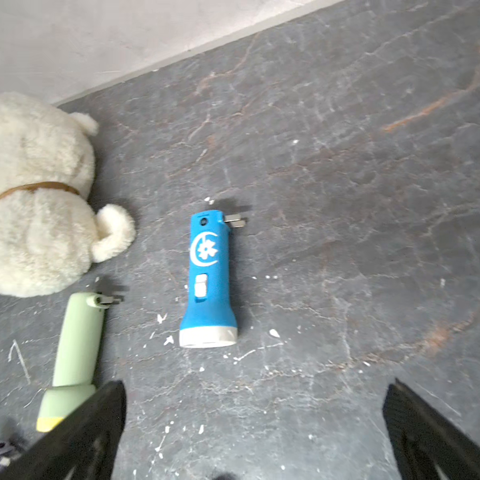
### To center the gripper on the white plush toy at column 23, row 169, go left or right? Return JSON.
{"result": "left"}

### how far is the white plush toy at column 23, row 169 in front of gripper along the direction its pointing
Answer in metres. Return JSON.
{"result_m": 0.236}

